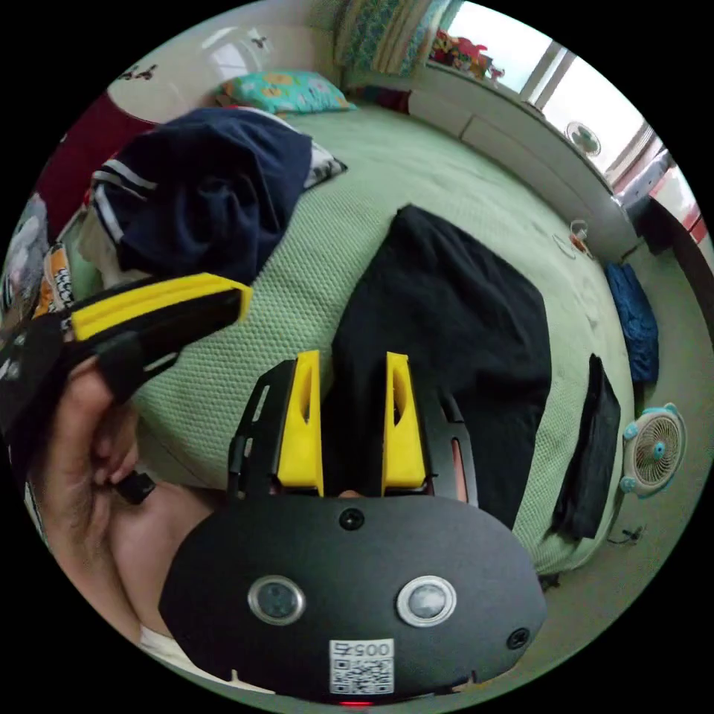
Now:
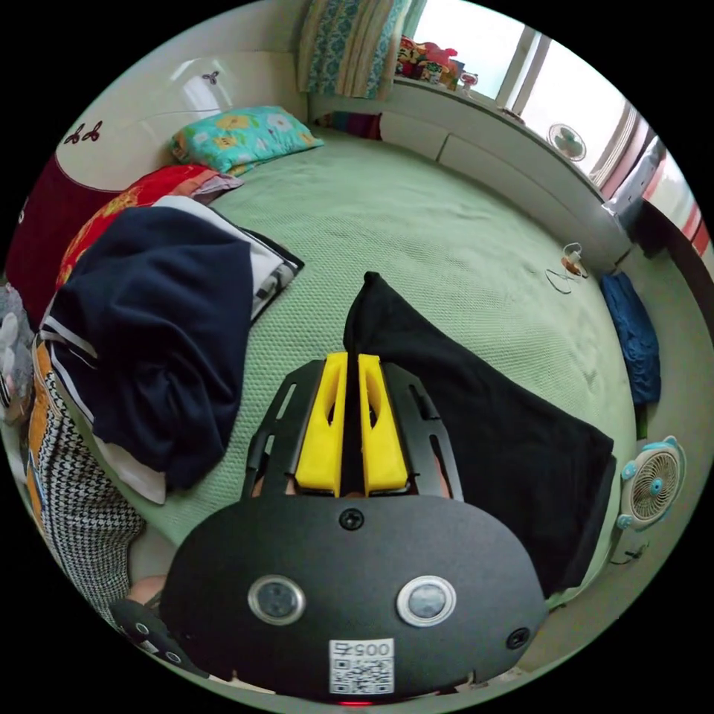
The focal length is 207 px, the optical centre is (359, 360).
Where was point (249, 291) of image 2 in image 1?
[308, 164]
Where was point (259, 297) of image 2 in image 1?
[314, 173]
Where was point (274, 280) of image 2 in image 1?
[327, 165]
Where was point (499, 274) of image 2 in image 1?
[510, 219]
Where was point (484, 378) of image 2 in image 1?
[501, 267]
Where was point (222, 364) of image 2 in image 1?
[278, 201]
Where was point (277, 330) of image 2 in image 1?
[324, 200]
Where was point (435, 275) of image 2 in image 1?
[456, 199]
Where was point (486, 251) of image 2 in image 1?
[499, 203]
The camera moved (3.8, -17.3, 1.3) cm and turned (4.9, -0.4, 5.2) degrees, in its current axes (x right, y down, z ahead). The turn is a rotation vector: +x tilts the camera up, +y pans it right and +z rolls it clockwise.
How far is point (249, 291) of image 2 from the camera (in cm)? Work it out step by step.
Match in image 1: (308, 164)
Lens distortion: too large to triangulate
Depth by eye ~ 22.9 cm
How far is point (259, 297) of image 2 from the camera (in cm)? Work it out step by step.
Match in image 1: (314, 173)
Lens distortion: too large to triangulate
Depth by eye ~ 24.6 cm
